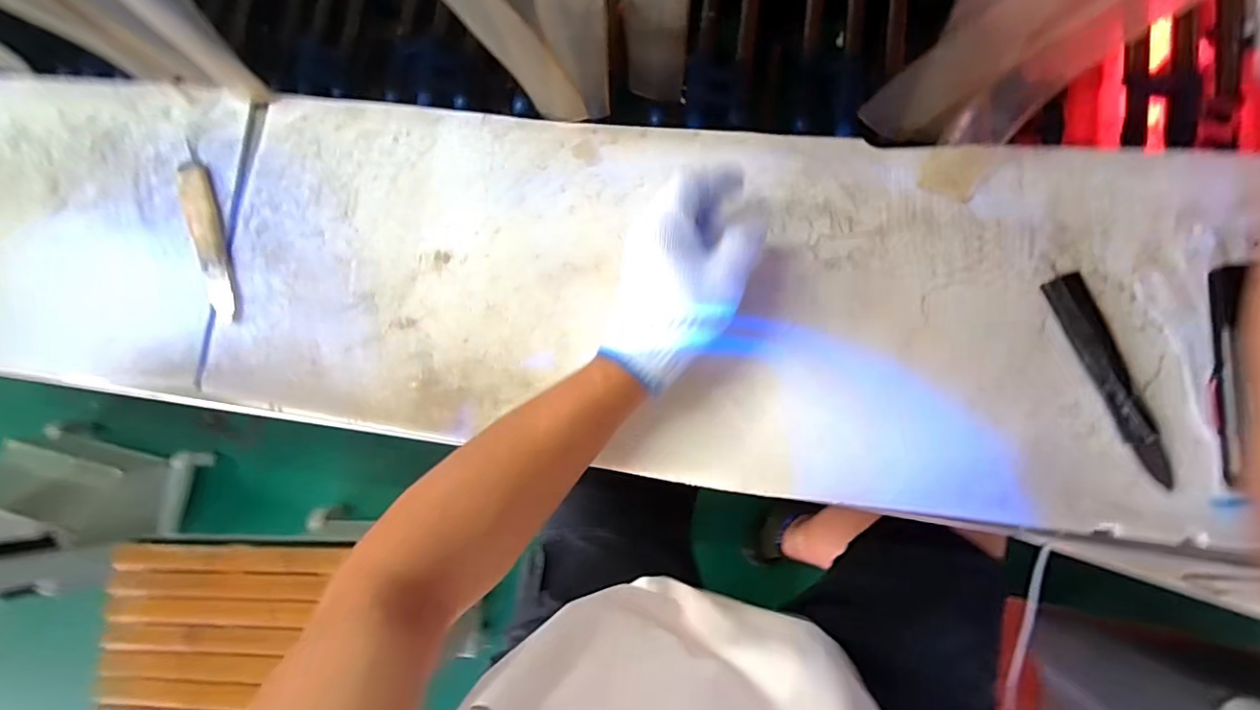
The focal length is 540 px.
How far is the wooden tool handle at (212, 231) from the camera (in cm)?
51.5
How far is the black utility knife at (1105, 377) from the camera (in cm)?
40.1
